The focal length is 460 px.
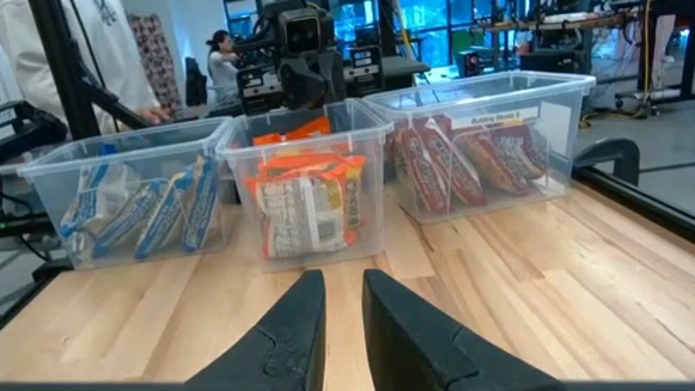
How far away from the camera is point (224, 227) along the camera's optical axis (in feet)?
1.92

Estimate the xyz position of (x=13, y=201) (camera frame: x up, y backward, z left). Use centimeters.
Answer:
(-1.1, -76.1, 60.1)

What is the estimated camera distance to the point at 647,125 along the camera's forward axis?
3.92 meters

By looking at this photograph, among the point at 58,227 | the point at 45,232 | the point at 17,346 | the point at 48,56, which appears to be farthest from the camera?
the point at 45,232

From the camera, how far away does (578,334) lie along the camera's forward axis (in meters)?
0.36

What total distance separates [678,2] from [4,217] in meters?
4.90

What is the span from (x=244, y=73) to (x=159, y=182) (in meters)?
0.17

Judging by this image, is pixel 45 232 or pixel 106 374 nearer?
pixel 106 374

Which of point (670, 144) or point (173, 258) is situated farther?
point (670, 144)

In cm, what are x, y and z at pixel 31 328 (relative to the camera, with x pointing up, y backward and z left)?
(-14.2, -44.9, 33.6)

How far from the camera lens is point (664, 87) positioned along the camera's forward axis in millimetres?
4456

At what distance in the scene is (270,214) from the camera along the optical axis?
45.8 centimetres

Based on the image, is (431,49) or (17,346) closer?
(17,346)

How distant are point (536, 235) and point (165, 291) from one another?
42.3 cm

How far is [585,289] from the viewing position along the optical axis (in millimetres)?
421

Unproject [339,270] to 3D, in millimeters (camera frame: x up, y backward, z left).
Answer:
(-82, -495, 10)

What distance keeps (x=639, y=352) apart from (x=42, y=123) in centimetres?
92.0

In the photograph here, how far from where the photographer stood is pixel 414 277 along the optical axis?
47.1 centimetres

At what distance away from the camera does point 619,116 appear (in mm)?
4315

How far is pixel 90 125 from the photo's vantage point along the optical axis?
2.250ft

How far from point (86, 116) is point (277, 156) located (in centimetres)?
43.3

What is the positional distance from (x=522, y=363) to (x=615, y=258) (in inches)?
18.50

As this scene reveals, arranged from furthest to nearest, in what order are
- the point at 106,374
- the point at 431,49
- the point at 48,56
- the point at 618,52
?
the point at 431,49 > the point at 618,52 > the point at 48,56 > the point at 106,374
